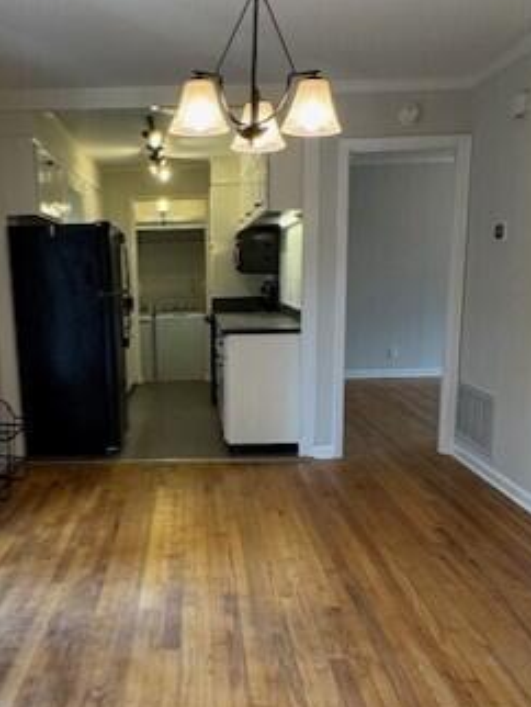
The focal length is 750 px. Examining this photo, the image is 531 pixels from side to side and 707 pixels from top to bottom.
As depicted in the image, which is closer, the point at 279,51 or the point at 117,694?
the point at 117,694

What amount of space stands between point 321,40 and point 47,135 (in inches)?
91.4

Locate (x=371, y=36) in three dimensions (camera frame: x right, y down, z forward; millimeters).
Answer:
(525, -1612, 4245)

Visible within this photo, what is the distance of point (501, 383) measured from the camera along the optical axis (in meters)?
4.75

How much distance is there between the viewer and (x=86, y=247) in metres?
5.24

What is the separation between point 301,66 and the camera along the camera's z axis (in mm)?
4808

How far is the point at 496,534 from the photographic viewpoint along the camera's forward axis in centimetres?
387

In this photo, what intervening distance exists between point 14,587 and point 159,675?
101cm

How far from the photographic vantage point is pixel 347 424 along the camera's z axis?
21.5 feet

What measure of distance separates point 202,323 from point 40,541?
229 inches

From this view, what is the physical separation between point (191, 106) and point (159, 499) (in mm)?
2476

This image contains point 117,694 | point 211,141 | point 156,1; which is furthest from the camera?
point 211,141

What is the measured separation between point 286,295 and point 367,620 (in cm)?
402

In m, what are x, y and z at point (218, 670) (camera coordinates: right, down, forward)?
(-0.16, 1.08, 2.44)

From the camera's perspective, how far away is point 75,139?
7018 millimetres

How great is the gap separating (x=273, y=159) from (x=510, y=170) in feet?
4.78

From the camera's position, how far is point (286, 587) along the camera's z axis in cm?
316

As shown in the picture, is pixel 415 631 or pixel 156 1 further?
pixel 156 1

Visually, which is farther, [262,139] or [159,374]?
[159,374]

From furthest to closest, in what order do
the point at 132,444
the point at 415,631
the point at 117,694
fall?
the point at 132,444 > the point at 415,631 > the point at 117,694

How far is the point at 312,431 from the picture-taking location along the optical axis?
544 centimetres

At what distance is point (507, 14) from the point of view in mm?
4004

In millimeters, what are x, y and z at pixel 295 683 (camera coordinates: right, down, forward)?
(100, 1088, 2375)
